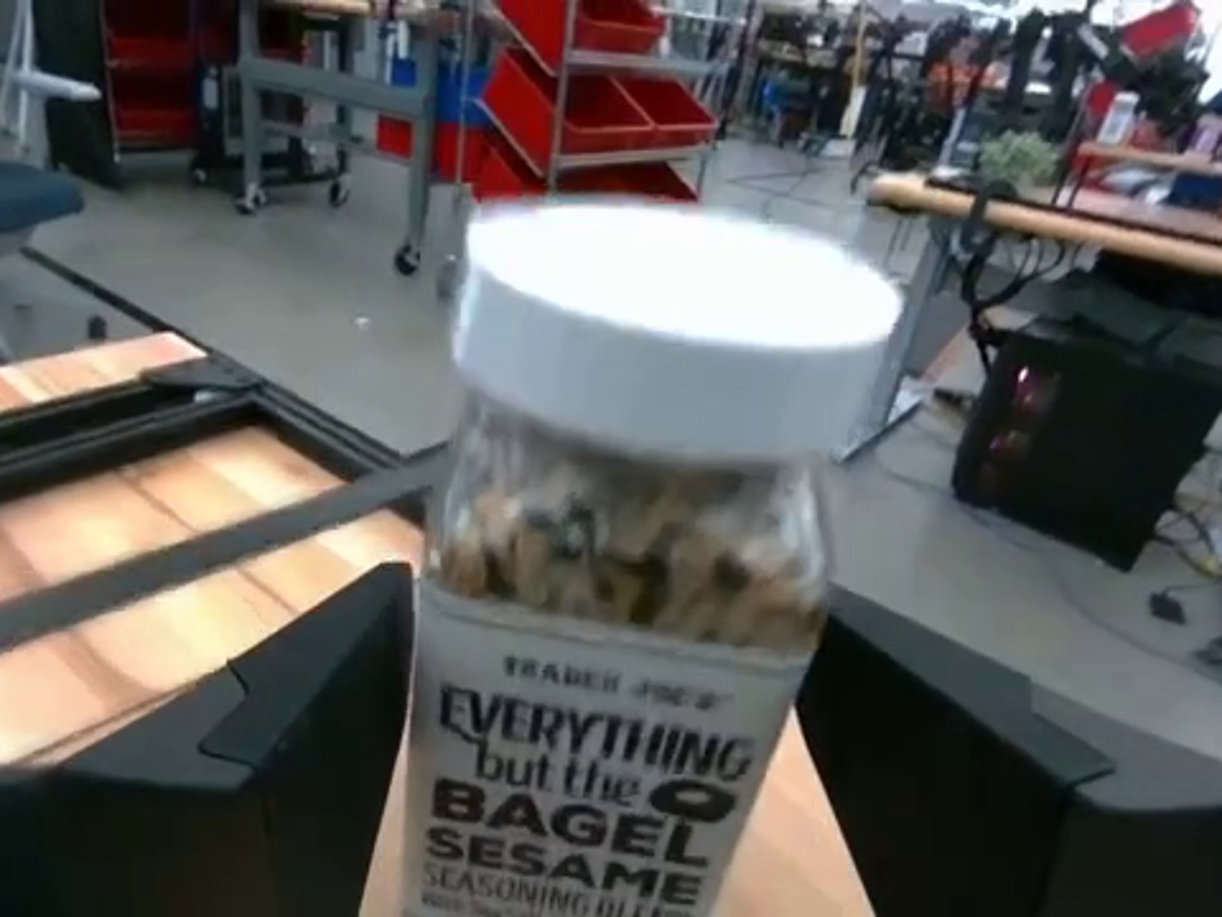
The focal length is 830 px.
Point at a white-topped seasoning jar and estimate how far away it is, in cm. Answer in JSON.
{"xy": [670, 329], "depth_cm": 6.2}
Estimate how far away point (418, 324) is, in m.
2.807
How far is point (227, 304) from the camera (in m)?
2.750
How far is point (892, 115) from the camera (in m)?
4.732
